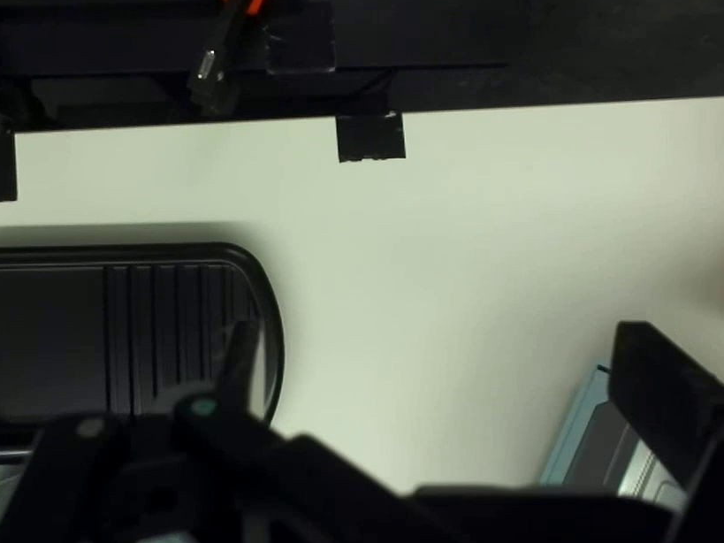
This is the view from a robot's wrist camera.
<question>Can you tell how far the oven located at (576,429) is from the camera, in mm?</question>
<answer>Roughly 466 mm.</answer>
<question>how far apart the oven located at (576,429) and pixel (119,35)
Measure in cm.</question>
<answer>Roughly 42.4 cm.</answer>
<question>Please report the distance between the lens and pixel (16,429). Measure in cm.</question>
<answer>Roughly 46.9 cm.</answer>
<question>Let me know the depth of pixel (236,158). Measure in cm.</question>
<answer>Roughly 48.0 cm.</answer>
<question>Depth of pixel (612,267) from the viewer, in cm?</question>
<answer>Roughly 50.4 cm.</answer>
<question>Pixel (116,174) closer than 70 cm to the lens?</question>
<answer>Yes.</answer>
